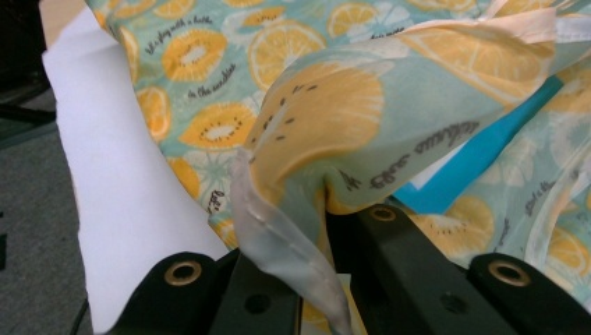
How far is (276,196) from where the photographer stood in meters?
0.065

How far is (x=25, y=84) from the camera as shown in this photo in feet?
4.186

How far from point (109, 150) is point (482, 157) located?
0.238 meters

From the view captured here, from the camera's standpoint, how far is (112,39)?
0.299 meters

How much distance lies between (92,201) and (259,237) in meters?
0.176

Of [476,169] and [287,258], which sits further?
[476,169]

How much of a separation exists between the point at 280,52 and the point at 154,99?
84 millimetres

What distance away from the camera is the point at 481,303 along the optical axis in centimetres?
5.0

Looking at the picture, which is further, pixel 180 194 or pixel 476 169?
pixel 180 194

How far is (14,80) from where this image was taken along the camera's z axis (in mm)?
1241

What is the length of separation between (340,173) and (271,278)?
1.07 inches

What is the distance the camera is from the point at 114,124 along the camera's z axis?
229 mm

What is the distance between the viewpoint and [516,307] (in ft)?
0.165

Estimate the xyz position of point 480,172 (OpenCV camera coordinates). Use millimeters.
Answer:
(96, 2, 157)

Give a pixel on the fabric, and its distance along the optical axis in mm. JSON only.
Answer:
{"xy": [349, 126], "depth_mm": 66}

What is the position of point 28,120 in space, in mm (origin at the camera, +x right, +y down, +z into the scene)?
(-992, -175, 1115)

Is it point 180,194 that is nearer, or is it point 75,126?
point 180,194

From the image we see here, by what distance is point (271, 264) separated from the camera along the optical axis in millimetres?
61
